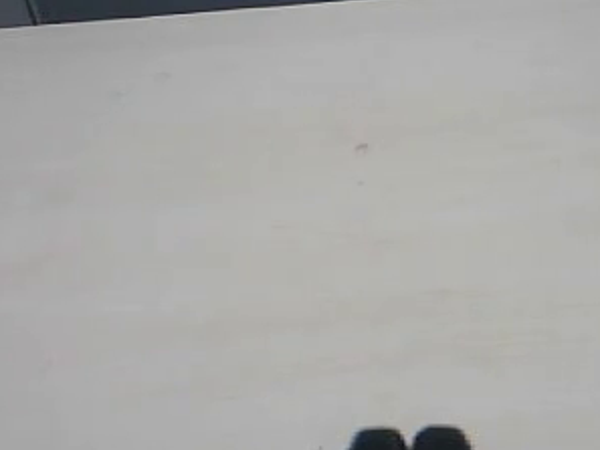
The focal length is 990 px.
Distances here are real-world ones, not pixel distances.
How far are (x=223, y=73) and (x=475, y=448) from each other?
357mm

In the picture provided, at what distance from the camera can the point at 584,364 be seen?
1.246ft

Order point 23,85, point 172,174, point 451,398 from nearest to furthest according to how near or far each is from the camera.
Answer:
point 451,398 → point 172,174 → point 23,85

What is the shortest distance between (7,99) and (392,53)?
0.793 ft

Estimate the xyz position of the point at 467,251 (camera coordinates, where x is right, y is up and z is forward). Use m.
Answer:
(0.077, -0.012, 0.452)

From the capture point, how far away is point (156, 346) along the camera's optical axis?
1.400 ft

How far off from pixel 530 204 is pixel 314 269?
112 mm

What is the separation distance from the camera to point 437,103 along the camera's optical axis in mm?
572

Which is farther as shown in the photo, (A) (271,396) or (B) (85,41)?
(B) (85,41)

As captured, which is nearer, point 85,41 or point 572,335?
point 572,335

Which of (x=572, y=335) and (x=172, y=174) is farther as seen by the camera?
(x=172, y=174)

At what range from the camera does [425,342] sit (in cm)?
40.5

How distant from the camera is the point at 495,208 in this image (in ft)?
1.570

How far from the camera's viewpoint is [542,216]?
18.40 inches

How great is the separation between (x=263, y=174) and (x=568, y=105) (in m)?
0.176

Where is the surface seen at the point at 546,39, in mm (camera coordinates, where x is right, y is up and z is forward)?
(156, 118, 621)

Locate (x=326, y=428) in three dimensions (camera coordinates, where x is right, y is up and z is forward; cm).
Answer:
(1.0, -7.6, 37.2)

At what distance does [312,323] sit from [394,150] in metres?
0.147

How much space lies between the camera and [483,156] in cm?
52.0

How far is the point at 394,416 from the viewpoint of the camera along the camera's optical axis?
37.2 centimetres

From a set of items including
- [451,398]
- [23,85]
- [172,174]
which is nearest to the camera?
[451,398]

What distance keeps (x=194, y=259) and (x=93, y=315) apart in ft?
0.179

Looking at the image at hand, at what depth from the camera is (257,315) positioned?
434 millimetres
